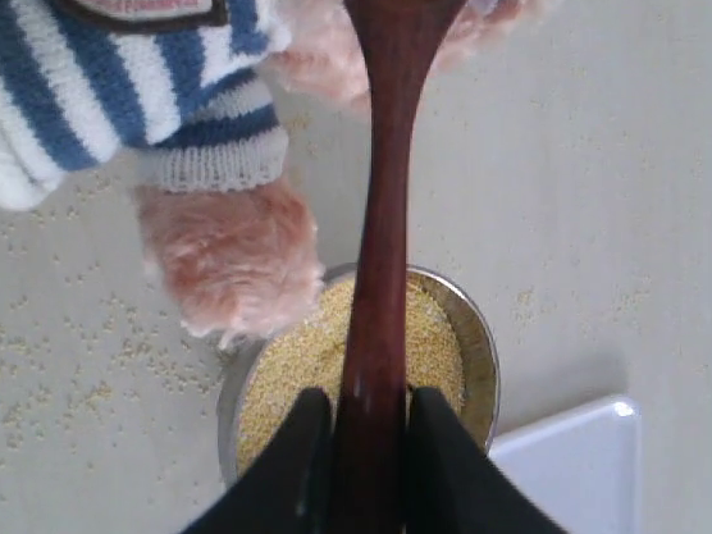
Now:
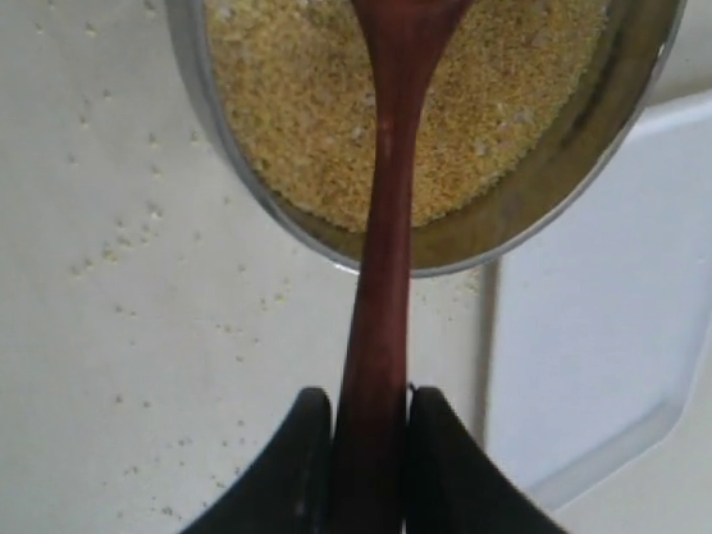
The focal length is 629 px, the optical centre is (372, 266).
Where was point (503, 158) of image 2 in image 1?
hidden
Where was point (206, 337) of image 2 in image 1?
out of view
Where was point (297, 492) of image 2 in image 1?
on the gripper
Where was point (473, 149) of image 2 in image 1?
hidden
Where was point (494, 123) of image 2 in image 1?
hidden
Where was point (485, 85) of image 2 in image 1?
hidden
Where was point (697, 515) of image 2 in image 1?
out of view
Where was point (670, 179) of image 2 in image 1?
[567, 471]
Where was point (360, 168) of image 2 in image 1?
hidden
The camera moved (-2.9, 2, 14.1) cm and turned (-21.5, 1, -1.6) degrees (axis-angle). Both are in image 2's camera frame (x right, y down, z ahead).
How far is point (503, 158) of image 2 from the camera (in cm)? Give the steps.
Same point in image 1: hidden, so can't triangulate
Depth ~ 19.3 cm
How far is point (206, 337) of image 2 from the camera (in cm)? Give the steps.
Same point in image 1: out of view, so can't triangulate
Depth ~ 21.9 cm
